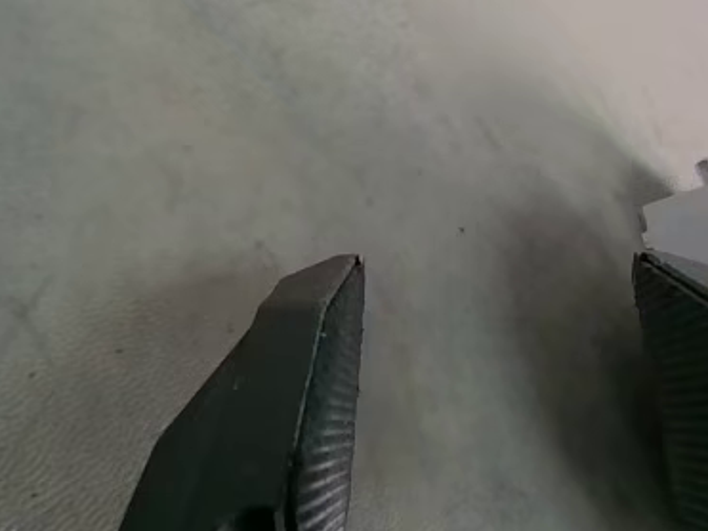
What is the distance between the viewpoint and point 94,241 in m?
0.110

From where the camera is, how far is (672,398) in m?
0.093

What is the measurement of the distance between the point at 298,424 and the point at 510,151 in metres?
0.147

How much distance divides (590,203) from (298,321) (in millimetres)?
154

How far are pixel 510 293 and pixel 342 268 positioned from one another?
7.0 centimetres

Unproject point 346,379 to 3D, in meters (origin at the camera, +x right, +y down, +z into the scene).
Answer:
(-0.001, 0.015, 0.104)

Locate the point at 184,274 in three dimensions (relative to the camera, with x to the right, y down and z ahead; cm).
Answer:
(-2.5, 0.1, 11.7)

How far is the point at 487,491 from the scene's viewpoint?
5.35 inches

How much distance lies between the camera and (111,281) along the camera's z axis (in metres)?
0.108

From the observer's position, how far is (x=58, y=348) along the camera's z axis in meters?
0.099

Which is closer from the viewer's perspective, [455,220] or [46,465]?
[46,465]

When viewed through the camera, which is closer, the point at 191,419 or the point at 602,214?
the point at 191,419

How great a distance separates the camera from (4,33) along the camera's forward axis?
0.382 feet

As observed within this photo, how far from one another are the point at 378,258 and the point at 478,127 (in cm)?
6.9

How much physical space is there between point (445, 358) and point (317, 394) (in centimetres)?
6.7

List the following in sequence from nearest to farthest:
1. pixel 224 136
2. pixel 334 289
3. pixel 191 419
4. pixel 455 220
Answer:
1. pixel 191 419
2. pixel 334 289
3. pixel 224 136
4. pixel 455 220

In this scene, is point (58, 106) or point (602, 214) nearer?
point (58, 106)

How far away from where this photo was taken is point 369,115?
0.168 m

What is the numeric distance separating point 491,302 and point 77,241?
8.8 centimetres

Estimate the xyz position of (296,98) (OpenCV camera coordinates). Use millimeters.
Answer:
(-12, -34, 154)

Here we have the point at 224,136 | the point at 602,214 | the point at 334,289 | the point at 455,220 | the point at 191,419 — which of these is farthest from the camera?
the point at 602,214

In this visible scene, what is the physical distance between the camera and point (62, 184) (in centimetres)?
11.1

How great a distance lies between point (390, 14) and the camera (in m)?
0.198
